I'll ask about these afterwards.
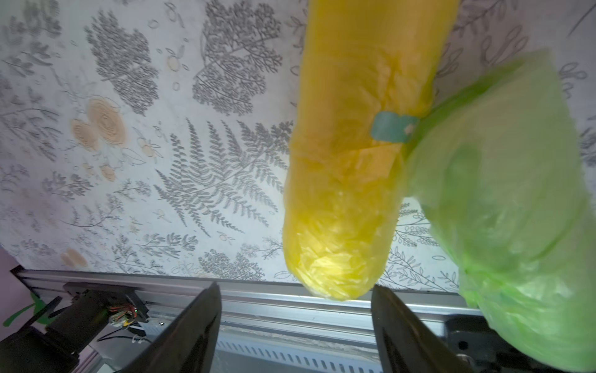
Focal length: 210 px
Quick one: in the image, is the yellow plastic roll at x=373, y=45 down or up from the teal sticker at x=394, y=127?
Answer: up
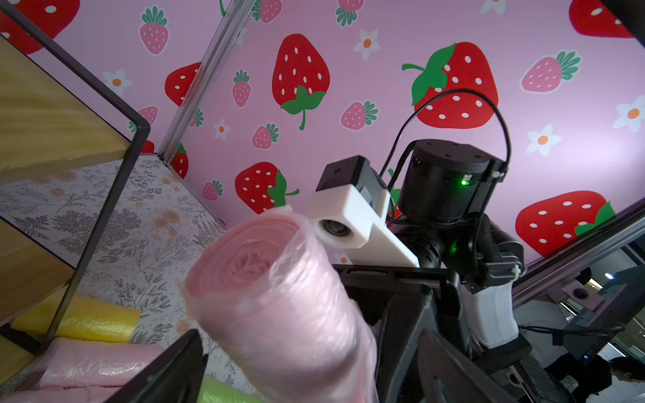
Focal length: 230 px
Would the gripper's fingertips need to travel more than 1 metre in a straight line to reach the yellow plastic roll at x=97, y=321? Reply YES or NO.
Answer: NO
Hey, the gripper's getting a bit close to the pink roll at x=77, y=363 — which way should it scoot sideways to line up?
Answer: left
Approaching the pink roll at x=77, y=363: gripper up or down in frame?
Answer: down
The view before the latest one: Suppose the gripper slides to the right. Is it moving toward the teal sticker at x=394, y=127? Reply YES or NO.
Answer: YES
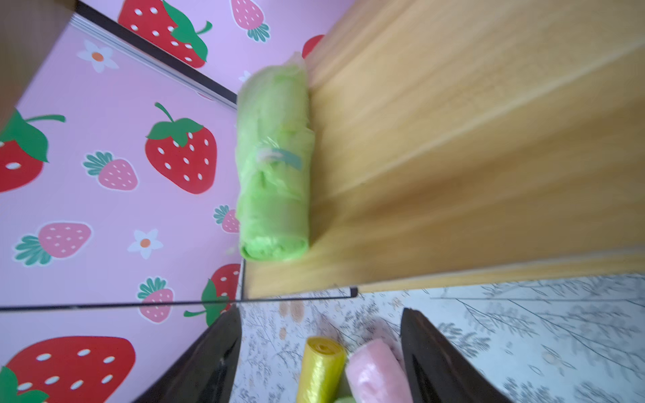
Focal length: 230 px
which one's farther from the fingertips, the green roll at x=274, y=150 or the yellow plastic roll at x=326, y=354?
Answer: the yellow plastic roll
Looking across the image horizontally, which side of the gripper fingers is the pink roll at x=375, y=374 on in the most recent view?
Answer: right
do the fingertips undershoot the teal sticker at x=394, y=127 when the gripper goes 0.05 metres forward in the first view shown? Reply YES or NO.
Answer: NO
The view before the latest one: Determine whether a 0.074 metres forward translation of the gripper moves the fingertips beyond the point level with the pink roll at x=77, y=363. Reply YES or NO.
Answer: NO
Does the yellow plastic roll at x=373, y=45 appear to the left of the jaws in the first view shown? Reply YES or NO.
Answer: NO
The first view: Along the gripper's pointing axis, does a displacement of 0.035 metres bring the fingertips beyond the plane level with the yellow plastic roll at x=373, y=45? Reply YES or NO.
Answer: YES
